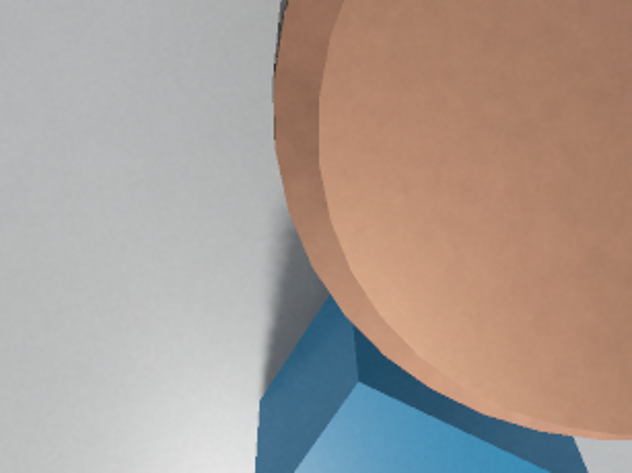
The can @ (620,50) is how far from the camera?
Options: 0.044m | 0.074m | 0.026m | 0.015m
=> 0.074m
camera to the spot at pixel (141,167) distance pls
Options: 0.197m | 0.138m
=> 0.197m
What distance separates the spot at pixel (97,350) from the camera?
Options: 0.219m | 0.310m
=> 0.219m
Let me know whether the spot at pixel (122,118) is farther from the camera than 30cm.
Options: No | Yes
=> No
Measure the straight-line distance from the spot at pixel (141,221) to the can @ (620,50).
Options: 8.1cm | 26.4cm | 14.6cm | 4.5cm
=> 14.6cm
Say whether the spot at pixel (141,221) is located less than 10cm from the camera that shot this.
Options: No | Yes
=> No
